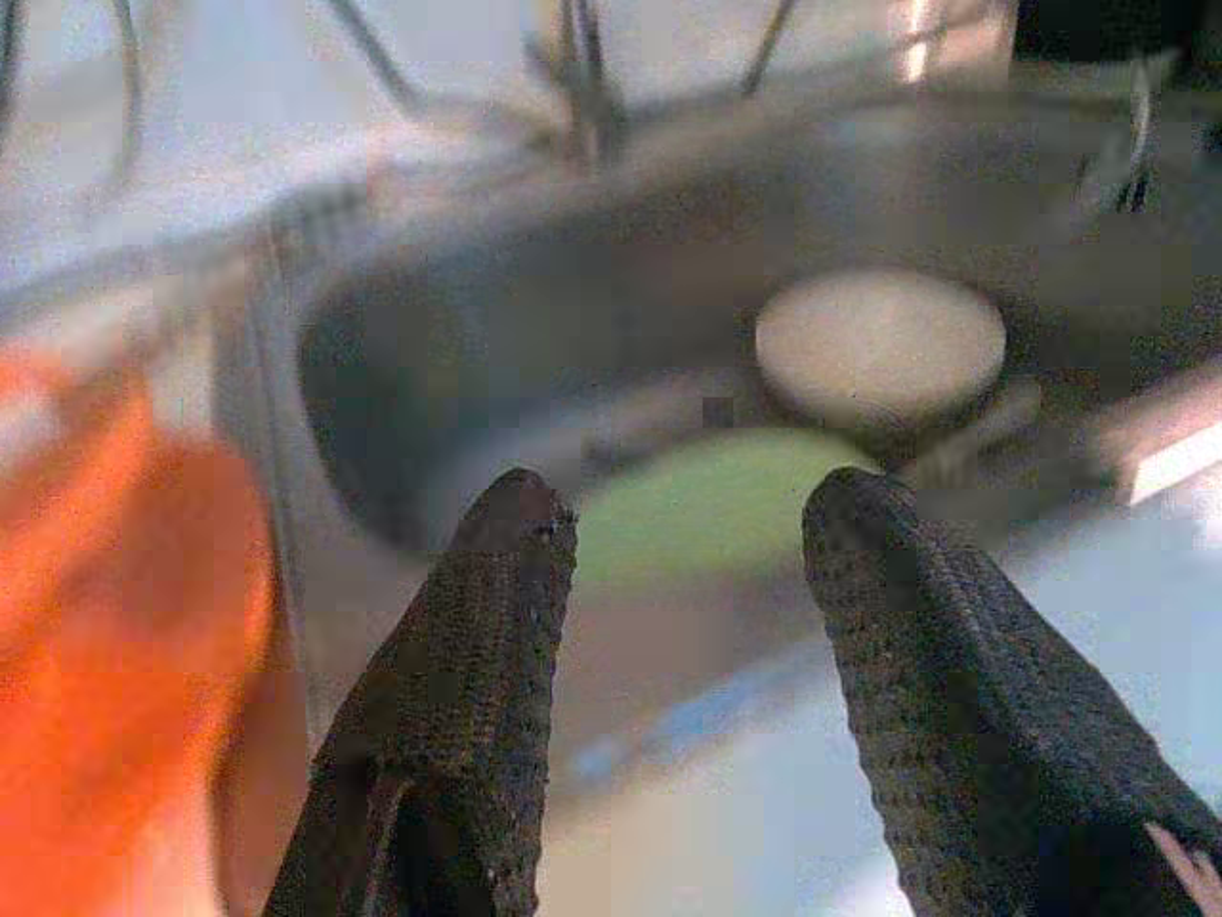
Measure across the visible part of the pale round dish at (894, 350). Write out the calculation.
Actual size ~ 16.7 cm
Edge pixels: (757, 350), (1005, 350)
Size in pixels = 1005 - 757 = 248 px
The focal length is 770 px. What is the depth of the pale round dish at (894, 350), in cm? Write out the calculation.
Distance = focal length * actual size / size in pixels = 770 * 16.7 / 248 = 51.9 cm
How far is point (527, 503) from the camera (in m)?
0.092
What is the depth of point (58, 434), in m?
0.176
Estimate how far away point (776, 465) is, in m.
0.499
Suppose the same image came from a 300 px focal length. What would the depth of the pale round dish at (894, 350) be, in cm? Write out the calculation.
Distance = focal length * actual size / size in pixels = 300 * 16.7 / 248 = 20.2 cm
